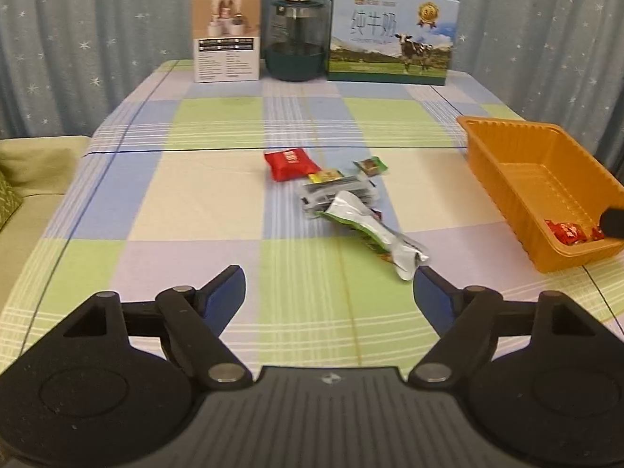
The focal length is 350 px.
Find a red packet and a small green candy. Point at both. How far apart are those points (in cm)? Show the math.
Red packet: at (290, 164), depth ≈ 42.3 cm
Small green candy: at (372, 165), depth ≈ 45.5 cm
Gap in the image plane ≈ 10.3 cm
Depth gap = 45.5 − 42.3 = 3.2 cm
Total distance = √(gap in the image plane² + depth gap²) = √(10.3² + 3.2²) = 10.8 cm
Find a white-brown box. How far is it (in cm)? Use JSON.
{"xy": [227, 34], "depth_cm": 62.6}
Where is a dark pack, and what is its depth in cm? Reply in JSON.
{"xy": [337, 191], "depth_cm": 38.8}
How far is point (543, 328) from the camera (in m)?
0.068
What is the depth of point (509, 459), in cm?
3.6
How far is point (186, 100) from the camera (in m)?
0.595
